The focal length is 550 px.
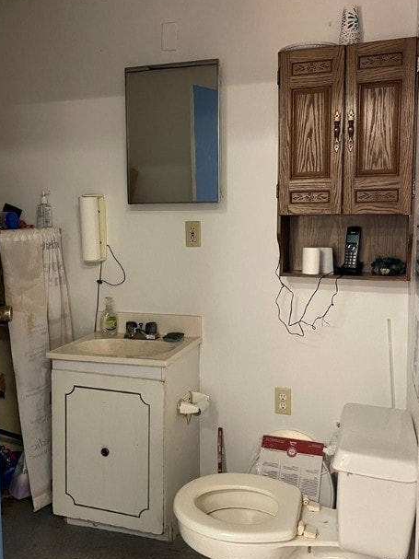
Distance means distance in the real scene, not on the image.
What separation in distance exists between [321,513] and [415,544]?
1.70 ft

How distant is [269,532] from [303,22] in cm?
190

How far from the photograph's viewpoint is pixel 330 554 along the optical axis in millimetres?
1797

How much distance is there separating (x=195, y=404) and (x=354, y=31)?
1.62 m

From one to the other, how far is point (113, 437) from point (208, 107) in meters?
1.45

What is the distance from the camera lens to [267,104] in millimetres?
2312

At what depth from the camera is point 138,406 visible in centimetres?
223

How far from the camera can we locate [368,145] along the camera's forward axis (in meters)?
2.05

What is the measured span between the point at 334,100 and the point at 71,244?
1.41m

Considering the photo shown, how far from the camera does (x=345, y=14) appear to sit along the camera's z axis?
83.2 inches

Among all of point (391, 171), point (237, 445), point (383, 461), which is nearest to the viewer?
point (383, 461)

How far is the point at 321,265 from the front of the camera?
2.25 meters

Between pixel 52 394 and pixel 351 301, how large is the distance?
1327 mm

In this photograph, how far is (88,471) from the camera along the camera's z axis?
7.67ft

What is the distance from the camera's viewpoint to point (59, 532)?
237cm

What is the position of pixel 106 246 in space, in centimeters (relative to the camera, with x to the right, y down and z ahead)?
(-50, -16, 265)

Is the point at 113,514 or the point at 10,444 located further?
the point at 10,444

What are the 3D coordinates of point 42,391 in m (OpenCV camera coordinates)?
(-0.78, 0.53, 2.58)

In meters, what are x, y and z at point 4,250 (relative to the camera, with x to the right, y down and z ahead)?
(-0.92, -0.13, 2.44)

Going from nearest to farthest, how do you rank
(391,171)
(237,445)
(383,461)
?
(383,461) < (391,171) < (237,445)

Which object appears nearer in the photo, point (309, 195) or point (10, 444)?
point (309, 195)

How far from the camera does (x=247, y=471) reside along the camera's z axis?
250 cm

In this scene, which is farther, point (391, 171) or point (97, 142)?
point (97, 142)
